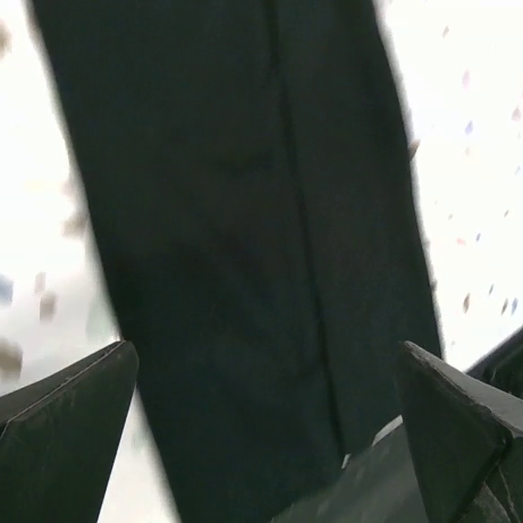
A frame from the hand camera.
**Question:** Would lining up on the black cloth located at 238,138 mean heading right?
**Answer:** no

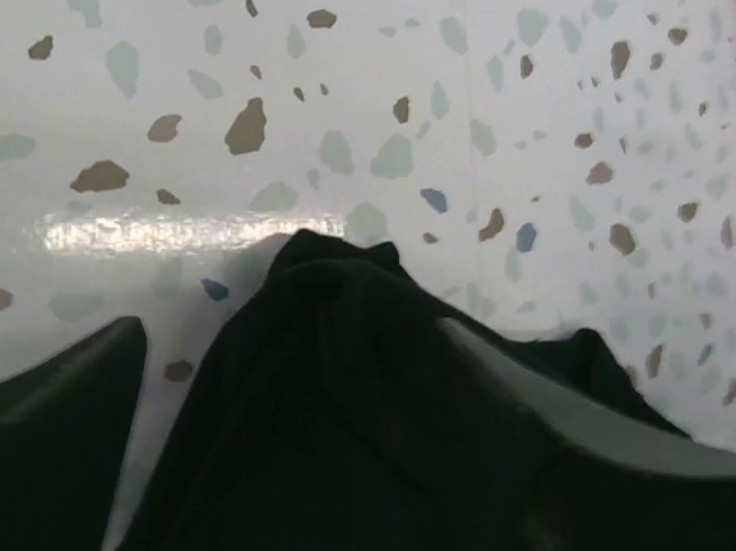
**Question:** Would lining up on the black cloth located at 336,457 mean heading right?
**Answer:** yes

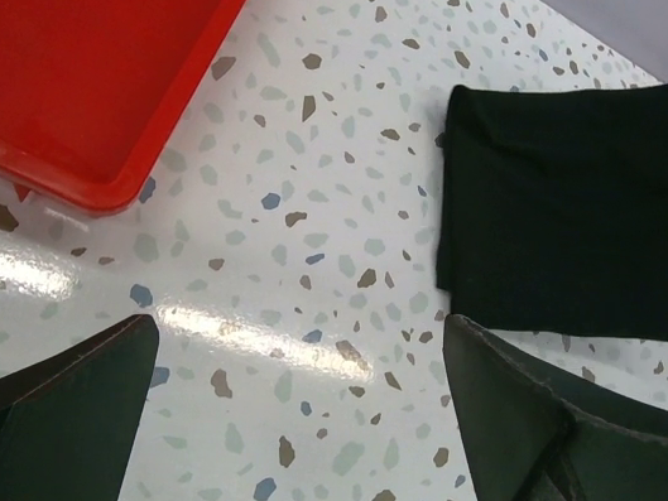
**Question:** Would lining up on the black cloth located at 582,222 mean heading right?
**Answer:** yes

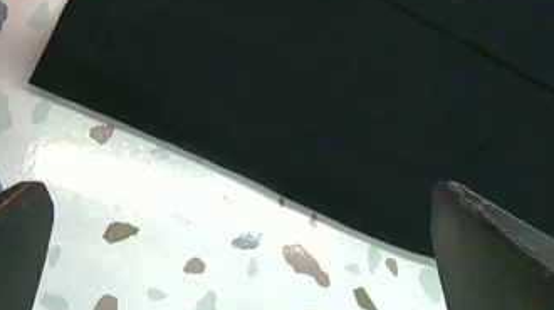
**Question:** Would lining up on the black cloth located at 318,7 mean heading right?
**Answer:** yes

